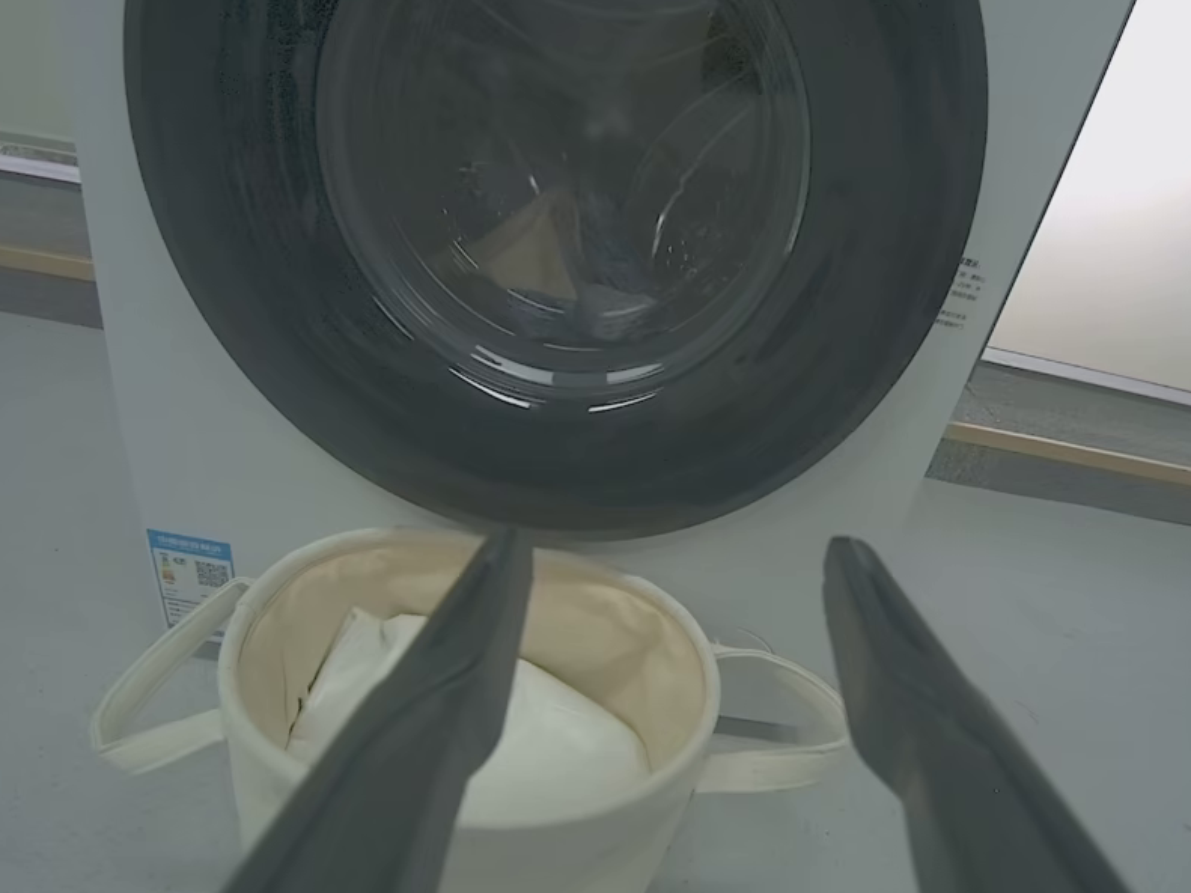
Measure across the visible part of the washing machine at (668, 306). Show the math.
Real size ~ 59.9 cm
Edge pixels: (103, 306), (1000, 306)
Size in the image = 1000 - 103 = 897 px
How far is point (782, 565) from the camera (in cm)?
60.8
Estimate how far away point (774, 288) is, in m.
0.501
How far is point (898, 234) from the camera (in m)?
0.438
